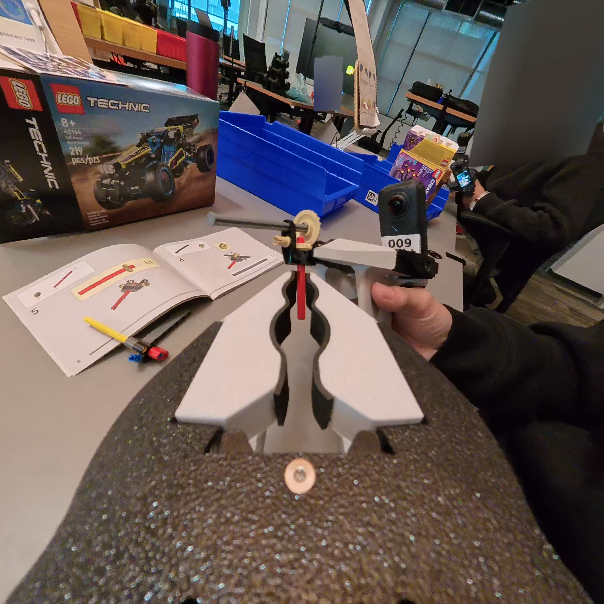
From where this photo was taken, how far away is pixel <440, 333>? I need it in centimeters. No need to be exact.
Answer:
About 23 cm.
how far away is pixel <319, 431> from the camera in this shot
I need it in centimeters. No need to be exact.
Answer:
Looks like 20 cm.
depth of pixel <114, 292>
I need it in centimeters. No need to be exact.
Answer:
The camera is 22 cm from pixel <114, 292>.
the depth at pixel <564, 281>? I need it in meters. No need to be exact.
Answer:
Maybe 3.15 m.
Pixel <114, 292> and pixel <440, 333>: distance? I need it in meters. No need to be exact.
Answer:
About 0.29 m.
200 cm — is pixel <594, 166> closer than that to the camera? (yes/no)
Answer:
Yes.
